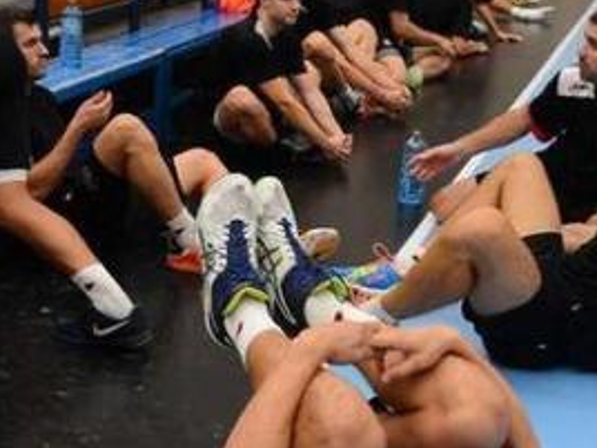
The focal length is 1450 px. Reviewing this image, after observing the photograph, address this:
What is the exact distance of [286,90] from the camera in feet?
25.2

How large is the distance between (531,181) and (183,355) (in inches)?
57.4

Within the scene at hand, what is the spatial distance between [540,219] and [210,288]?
5.88 ft

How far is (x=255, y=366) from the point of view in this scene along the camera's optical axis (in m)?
3.57

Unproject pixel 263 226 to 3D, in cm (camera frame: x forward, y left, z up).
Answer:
(421, 10, -1)

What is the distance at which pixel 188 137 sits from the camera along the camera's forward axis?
8405 millimetres

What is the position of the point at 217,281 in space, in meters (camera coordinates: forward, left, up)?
(3.87, 0.22, -0.16)

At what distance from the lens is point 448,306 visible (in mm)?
5486

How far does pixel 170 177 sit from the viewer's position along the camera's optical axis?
6.02m

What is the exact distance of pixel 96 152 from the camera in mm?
6156

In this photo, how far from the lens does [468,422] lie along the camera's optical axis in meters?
3.12

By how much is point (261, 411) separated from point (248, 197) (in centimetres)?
136

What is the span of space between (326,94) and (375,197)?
1777 millimetres

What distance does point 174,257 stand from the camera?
6011 mm

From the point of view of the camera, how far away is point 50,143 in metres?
6.06

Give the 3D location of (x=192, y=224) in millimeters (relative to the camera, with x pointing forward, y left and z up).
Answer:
(6022, 443, -1)
